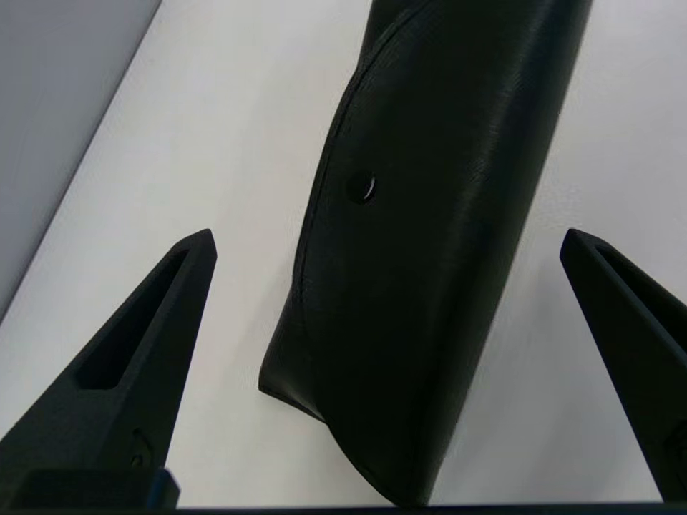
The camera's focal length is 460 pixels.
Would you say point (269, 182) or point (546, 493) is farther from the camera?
point (269, 182)
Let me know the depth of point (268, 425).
187 mm
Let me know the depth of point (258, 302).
190 mm
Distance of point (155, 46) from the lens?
208 mm
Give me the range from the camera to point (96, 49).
192 mm
